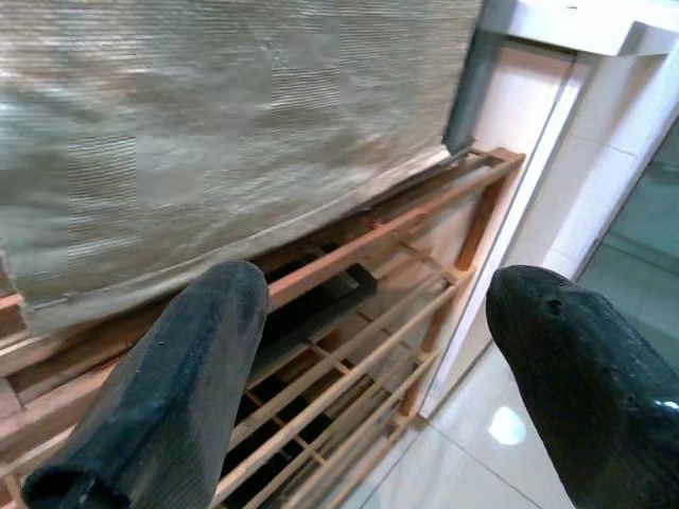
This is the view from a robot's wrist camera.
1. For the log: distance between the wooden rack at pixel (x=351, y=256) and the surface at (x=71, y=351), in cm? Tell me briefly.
Straight line: 17.8 cm.
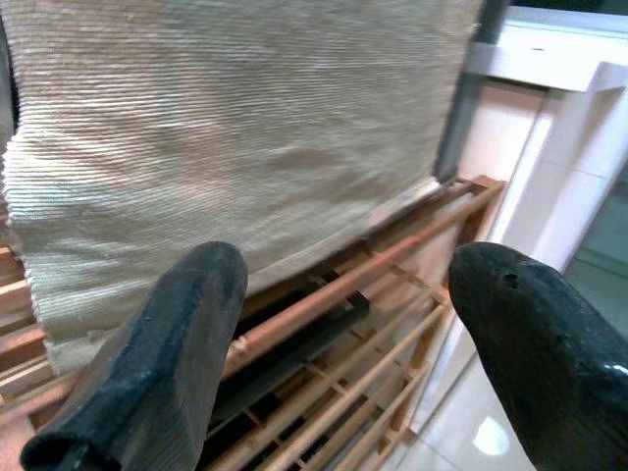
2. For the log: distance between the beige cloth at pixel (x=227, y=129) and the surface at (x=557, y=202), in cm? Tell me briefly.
Straight line: 101.0 cm.
